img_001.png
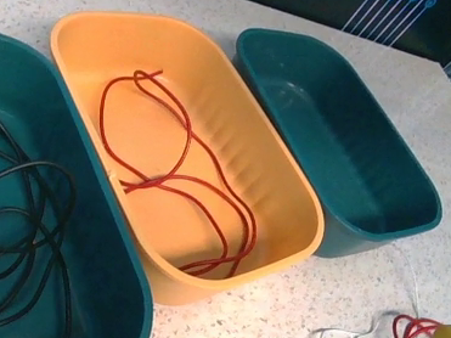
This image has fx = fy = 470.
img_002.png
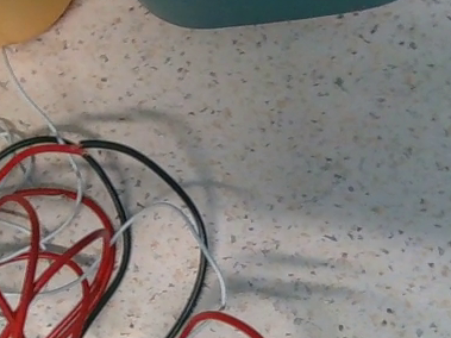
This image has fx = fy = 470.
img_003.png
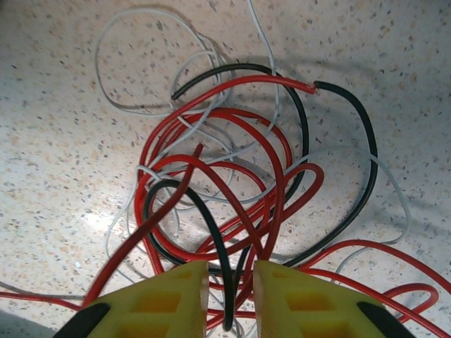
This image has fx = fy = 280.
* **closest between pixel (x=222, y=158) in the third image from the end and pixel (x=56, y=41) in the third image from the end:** pixel (x=56, y=41) in the third image from the end
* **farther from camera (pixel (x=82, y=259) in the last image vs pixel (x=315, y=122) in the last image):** pixel (x=82, y=259) in the last image
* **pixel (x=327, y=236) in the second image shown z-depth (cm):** 20.1
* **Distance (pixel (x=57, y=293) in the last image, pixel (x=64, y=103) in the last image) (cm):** 12.5
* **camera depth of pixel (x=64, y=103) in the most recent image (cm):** 16.5
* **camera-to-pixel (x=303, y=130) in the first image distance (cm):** 53.9
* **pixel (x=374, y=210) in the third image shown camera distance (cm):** 15.4
